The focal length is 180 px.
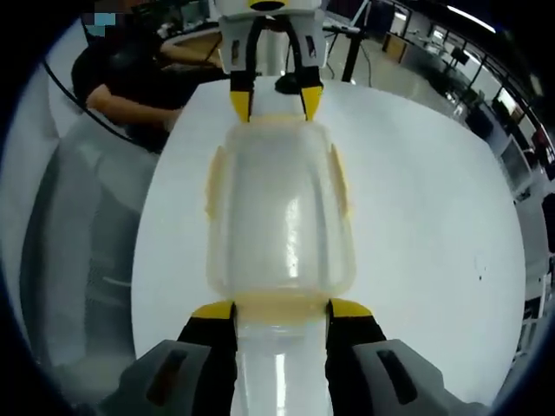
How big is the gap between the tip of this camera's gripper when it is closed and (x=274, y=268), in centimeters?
3.8

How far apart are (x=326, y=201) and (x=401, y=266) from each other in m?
0.13

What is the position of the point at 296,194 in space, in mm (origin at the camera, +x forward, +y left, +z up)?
(191, -16, 20)

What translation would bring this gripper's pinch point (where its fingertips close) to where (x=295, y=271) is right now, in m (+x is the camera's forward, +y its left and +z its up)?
(0.033, -0.002, 0.002)

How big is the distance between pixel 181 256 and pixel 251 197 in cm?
11.3

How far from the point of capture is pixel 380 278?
0.19m

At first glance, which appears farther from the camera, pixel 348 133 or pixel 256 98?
pixel 256 98

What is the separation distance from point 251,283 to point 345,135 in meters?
0.26

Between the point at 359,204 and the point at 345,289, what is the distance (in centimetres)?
10.9

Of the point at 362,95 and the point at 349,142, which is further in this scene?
the point at 362,95

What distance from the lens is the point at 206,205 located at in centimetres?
21.9

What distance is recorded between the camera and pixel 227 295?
0.538 feet

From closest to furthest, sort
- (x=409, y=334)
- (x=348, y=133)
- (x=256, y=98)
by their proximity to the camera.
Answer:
(x=409, y=334)
(x=348, y=133)
(x=256, y=98)

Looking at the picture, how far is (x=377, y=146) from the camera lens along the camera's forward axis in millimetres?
268

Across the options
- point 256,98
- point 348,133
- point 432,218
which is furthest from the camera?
point 256,98

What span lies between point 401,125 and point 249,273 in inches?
16.15

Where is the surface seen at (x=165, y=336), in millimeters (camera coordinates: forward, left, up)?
(153, 141, -151)

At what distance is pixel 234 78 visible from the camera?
0.14 metres

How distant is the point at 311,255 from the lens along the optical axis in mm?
171

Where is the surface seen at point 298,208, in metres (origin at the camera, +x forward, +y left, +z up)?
(0.186, -0.019, 0.005)

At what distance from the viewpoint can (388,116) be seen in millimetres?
310

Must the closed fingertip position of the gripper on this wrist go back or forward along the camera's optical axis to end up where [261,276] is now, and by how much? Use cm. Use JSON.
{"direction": "forward", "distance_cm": 2.9}

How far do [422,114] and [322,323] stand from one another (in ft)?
1.83

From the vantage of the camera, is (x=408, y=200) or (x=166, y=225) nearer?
(x=166, y=225)

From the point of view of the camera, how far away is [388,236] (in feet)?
0.68

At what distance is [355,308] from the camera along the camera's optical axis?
3.41 inches

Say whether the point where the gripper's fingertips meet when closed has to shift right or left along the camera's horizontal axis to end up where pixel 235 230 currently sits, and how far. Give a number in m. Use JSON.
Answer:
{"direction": "left", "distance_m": 0.056}
